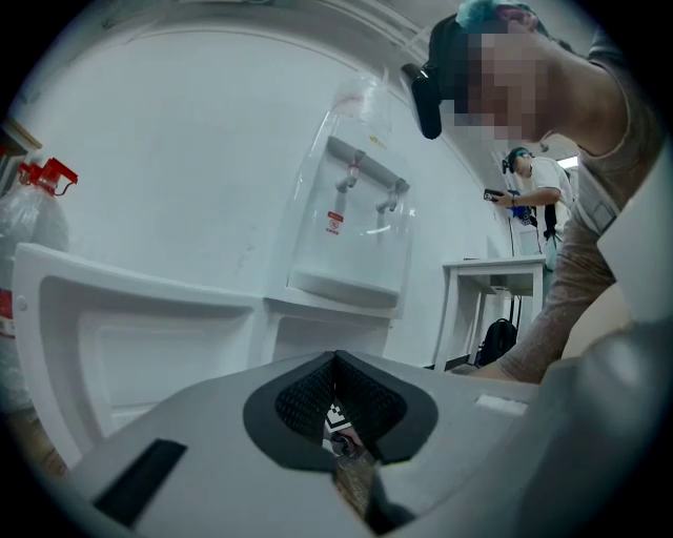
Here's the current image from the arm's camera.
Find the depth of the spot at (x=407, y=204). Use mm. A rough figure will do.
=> 393 mm.
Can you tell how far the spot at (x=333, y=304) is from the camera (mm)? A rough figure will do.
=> 267 mm.
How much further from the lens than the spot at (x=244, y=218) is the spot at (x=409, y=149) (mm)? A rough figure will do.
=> 442 mm.
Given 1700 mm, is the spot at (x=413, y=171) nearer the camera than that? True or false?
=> True.
